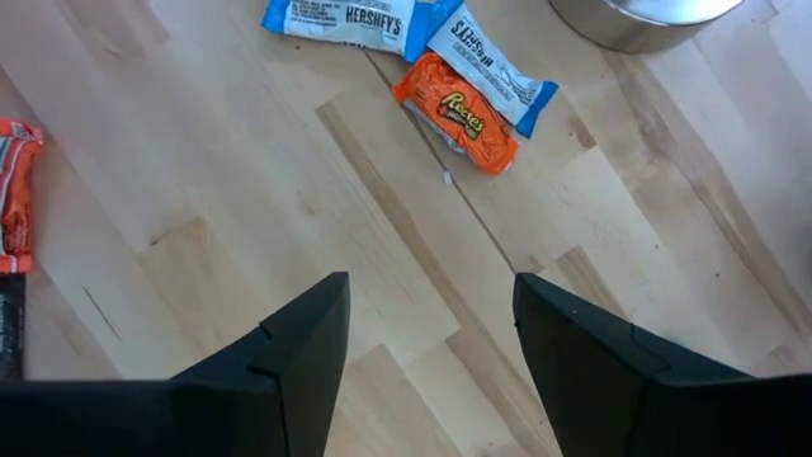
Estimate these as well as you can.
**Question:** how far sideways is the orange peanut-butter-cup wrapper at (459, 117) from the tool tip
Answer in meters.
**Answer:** right by 0.020 m

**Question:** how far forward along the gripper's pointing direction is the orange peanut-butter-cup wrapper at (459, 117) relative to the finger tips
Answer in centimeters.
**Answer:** 14.0 cm

